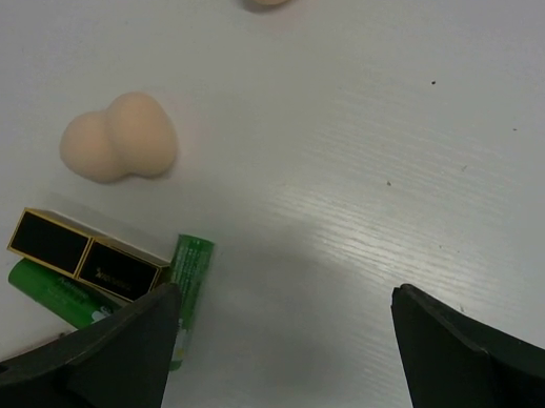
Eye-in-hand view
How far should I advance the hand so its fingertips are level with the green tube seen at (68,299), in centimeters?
Looks like 2.7 cm.

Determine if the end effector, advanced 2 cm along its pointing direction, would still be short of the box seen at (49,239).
yes

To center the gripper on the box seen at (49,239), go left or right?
Left for the box seen at (49,239).

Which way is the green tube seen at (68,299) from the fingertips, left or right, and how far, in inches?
That's 4.2 in to the left.

